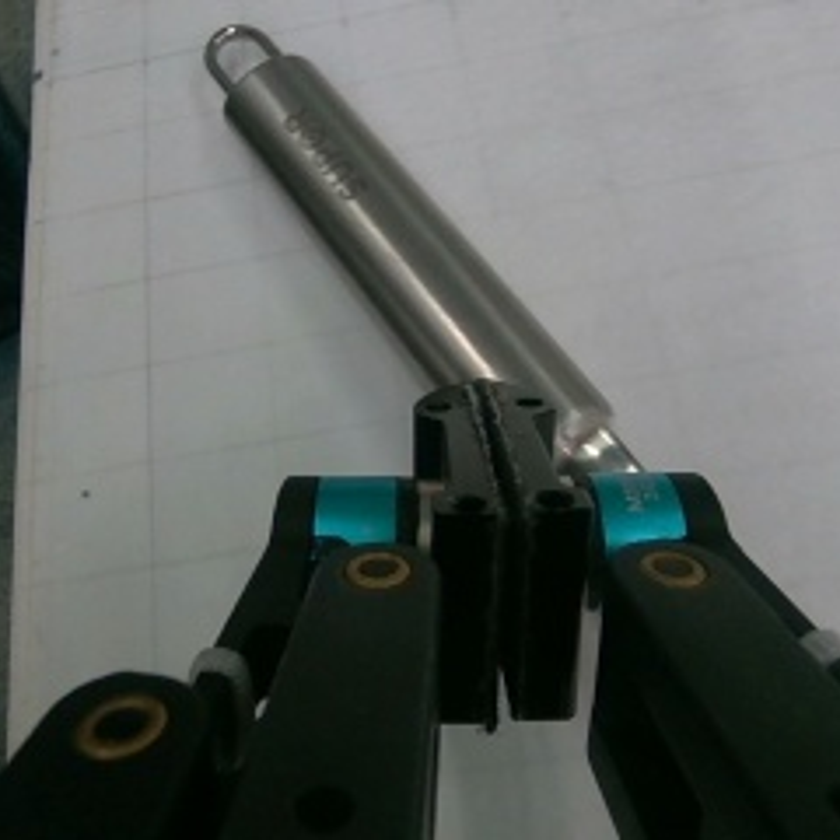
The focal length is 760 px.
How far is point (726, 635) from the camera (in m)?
0.061
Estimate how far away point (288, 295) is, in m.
0.150
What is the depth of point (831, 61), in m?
0.153
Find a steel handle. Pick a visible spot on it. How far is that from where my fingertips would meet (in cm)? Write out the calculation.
Where the fingertips would meet: at (460, 462), depth ≈ 11.2 cm
Steel handle: at (411, 225), depth ≈ 14.2 cm
Forward = object depth - fingertip depth = 14.2 - 11.2 = 3.0 cm
Right of the fingertips ≈ -0.7 cm
Down from the fingertips ≈ -4.2 cm
Distance = √(forward² + right² + down²) = √(3.0² + (-0.7)² + (-4.2)²) = 5.2 cm
